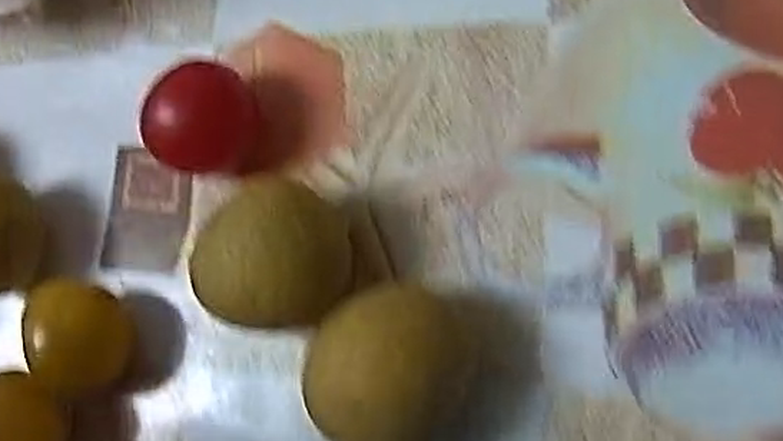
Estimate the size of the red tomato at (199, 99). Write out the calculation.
True size ≈ 1.9 cm
Edges: (199, 60), (199, 172)
Size in pixels = 172 − 60 = 112 px
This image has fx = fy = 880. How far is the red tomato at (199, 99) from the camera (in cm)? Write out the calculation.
Distance from the camera = focal length × true size / size in pixels = 880 × 1.9 / 112 = 14.9 cm
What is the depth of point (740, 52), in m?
0.143
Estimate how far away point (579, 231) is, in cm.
14.4
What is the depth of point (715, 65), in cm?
14.3
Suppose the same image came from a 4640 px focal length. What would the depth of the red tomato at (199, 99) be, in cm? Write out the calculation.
Distance from the camera = focal length × true size / size in pixels = 4640 × 1.9 / 112 = 78.7 cm
